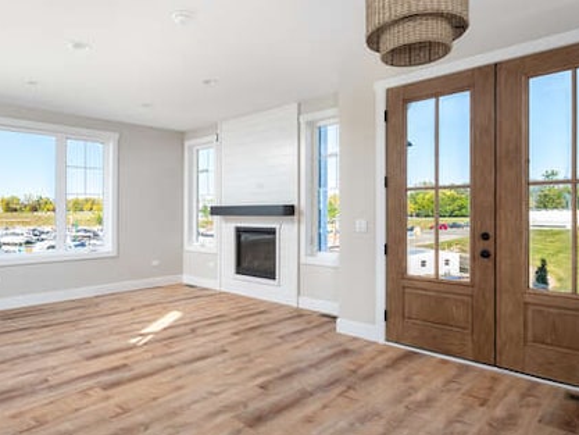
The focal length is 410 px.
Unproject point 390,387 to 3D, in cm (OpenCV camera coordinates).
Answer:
(72, 124, 308)

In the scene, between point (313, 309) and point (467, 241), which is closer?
point (467, 241)

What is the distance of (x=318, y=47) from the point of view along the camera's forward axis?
3.80 metres

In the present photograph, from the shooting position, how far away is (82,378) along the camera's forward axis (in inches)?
116

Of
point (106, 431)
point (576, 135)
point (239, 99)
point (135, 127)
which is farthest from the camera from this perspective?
point (135, 127)

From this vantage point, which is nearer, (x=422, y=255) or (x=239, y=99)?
(x=422, y=255)

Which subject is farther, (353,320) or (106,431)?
(353,320)

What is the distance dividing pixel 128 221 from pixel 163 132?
1.67 m

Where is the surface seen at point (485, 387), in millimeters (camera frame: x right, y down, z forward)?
(1409, 1243, 3174)

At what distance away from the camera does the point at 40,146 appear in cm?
554

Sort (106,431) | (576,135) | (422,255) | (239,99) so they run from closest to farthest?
(106,431)
(576,135)
(422,255)
(239,99)

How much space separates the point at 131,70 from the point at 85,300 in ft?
11.0

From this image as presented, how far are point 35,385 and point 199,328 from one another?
1819mm

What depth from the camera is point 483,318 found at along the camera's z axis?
3566 millimetres

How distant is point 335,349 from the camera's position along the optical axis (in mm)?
3856

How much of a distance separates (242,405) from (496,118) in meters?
2.92

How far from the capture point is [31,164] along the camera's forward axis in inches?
213

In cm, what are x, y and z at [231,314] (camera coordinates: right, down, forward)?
(-74, 121, 504)

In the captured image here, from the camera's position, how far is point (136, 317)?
4.76 meters

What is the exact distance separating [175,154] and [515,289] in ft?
18.3

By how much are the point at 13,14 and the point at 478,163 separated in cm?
378

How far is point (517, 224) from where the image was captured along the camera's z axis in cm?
342

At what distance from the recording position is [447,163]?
3760mm
